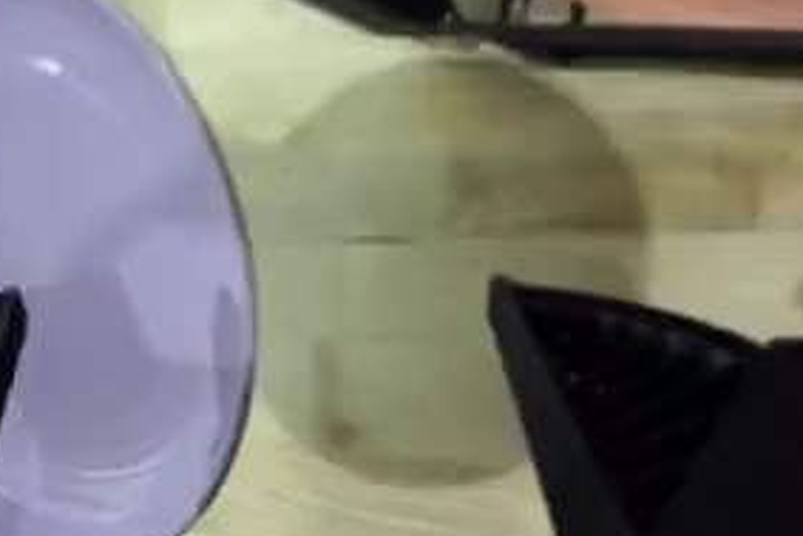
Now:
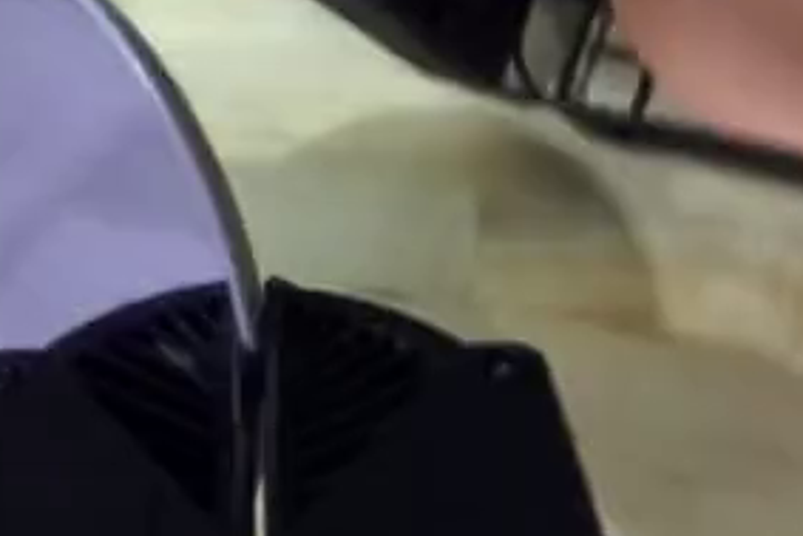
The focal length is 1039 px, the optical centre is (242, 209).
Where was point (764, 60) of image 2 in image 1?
out of view
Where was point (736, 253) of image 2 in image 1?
[683, 144]
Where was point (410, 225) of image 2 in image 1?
[389, 175]
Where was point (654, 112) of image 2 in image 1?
[584, 27]
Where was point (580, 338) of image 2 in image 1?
[556, 249]
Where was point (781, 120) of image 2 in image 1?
[692, 11]
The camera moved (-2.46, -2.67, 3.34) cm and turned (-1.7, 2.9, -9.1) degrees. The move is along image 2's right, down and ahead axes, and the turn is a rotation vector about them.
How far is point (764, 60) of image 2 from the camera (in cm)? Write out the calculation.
In image 1: out of view, so can't triangulate
Depth by eye ≈ 31.2 cm
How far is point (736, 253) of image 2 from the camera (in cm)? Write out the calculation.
In image 1: (683, 144)
Lens distortion: small
With the camera's turn undone = (683, 144) rotated by (1.7, -2.9, 9.1) degrees = (630, 180)
Disparity in x = 630 − 736 = -106 px
Pixels from centre = 630 − 242 = 388 px
Depth = (focal length × move right − pixels from centre × move ahead) ÷ disparity = (1039 × (-2.46) − 388 × 3.34) ÷ (-106) = (-2555.94 − 1295.92) ÷ (-106) = -3851.86 ÷ (-106) = 36.3 cm
